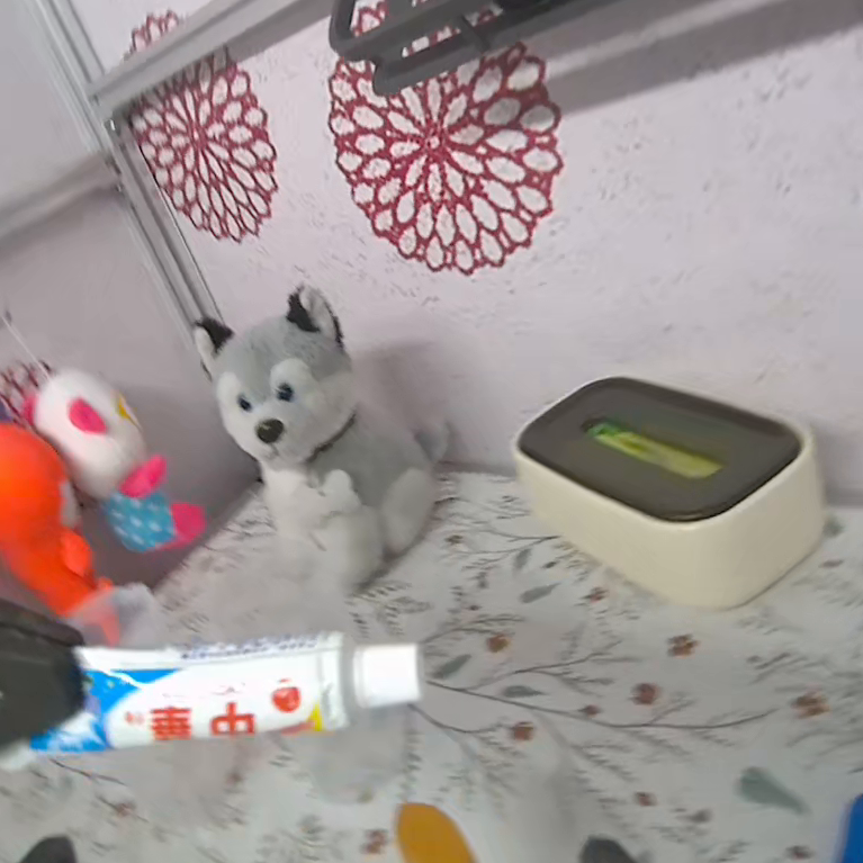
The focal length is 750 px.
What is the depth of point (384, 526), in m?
0.64
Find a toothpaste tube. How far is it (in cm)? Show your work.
Position in the image: (302, 683)
Edges: (87, 700), (419, 669)
Size in the image = √((419 - 87)² + (700 - 669)²) = 333 px
Physical size ≈ 6.5 cm
Distance from the camera = focal length · physical size / size in the image = 750 · 6.5 / 333 = 14.6 cm
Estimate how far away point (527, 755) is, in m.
0.44
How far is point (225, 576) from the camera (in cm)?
75.2
